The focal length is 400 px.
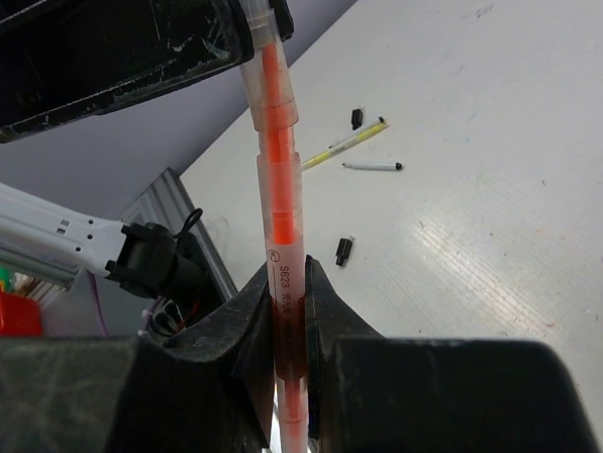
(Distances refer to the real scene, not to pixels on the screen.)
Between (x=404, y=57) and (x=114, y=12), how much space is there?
0.58 meters

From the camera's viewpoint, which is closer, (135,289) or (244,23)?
(244,23)

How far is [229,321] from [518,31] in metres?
0.58

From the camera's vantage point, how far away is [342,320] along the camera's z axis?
90mm

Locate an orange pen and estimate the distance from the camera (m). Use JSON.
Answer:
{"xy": [281, 221], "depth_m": 0.101}

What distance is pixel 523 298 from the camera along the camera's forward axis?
37.2cm

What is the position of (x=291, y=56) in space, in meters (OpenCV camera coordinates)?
(-0.020, -0.338, 0.778)

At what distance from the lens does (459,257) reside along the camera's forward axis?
421 mm

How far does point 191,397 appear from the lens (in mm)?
49

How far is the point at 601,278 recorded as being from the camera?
0.35 meters

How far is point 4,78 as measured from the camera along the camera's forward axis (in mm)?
105

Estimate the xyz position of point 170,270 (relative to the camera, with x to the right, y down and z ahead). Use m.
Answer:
(-0.175, 0.058, 0.531)

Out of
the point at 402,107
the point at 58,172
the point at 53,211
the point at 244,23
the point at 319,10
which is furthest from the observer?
the point at 319,10

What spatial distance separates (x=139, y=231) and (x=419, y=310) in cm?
34.2

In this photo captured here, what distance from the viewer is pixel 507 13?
527 mm

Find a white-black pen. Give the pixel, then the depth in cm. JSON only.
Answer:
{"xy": [372, 166], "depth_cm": 53.0}

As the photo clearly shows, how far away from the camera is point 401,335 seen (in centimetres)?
41.8

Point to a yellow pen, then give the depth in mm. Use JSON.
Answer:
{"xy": [344, 145], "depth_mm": 569}

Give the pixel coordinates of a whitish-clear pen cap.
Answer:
[276,103]

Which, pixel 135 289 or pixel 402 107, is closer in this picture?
pixel 135 289

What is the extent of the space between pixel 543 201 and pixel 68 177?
74.0 centimetres
